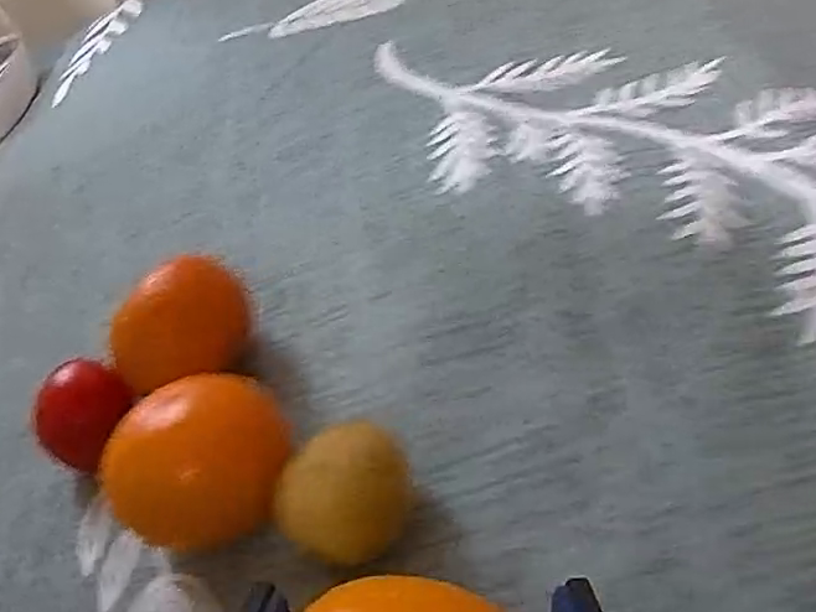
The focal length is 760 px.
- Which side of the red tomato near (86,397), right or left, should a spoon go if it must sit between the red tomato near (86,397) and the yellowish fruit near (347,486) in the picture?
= right
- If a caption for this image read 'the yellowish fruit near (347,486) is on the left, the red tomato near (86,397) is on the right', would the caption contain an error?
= yes
